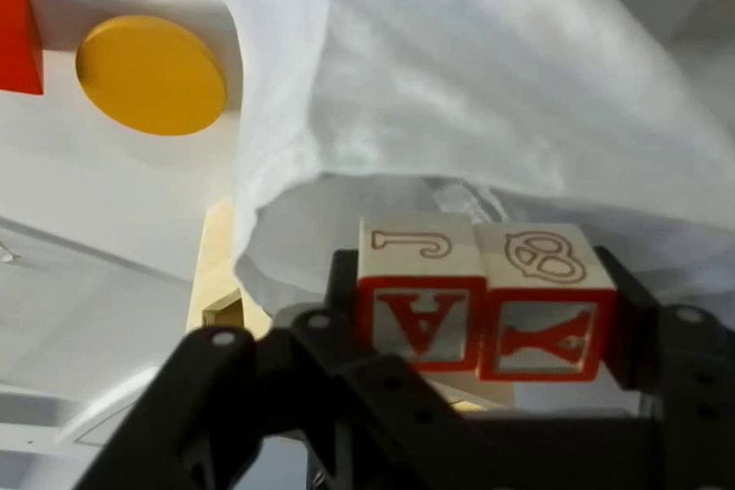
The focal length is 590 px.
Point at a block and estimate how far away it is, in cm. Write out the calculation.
Pixel: (550, 300)
Endpoints: (546, 224), (546, 380)
Apparent span = 380 - 224 = 156 px
Physical span ≈ 3.9 cm
Distance = focal length * physical span / apparent span = 590 * 3.9 / 156 = 14.8 cm
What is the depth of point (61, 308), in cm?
53.1
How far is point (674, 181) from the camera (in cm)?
15.9
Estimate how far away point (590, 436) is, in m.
0.091
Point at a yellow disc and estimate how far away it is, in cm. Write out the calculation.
Pixel: (150, 79)
Endpoints: (78, 75), (221, 75)
Apparent span = 221 - 78 = 143 px
Physical span ≈ 6.8 cm
Distance = focal length * physical span / apparent span = 590 * 6.8 / 143 = 28.1 cm
